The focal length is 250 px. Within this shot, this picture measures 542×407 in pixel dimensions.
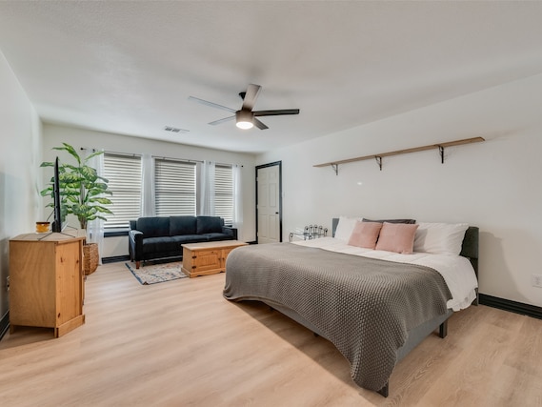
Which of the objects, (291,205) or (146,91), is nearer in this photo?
(146,91)

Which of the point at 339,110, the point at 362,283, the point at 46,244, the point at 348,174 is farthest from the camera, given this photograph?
the point at 348,174

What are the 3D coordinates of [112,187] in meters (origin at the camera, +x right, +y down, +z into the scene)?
(-3.08, -0.31, 4.92)

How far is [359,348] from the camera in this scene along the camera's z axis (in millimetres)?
1570

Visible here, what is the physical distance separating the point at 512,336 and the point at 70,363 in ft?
11.8

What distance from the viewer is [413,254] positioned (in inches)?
109

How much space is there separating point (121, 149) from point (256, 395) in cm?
501

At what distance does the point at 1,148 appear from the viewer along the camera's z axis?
2265 mm

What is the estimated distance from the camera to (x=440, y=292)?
6.63 feet

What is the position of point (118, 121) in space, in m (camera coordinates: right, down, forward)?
(-2.49, -1.34, 4.12)

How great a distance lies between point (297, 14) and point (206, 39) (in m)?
0.77

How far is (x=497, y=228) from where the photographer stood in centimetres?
283

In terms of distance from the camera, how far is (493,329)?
2332 mm

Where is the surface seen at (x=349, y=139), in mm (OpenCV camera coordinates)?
(1390, -1132, 4435)

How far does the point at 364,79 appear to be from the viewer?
8.82 ft

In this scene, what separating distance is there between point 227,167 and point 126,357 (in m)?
4.89

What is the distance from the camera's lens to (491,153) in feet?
9.40

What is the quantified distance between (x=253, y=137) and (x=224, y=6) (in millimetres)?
3235

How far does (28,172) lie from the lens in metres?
3.24

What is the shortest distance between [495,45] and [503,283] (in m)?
2.44

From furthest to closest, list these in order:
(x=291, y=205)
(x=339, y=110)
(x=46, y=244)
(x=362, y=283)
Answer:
(x=291, y=205)
(x=339, y=110)
(x=46, y=244)
(x=362, y=283)

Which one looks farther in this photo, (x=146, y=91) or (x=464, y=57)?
(x=146, y=91)

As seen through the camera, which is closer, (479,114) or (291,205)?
(479,114)
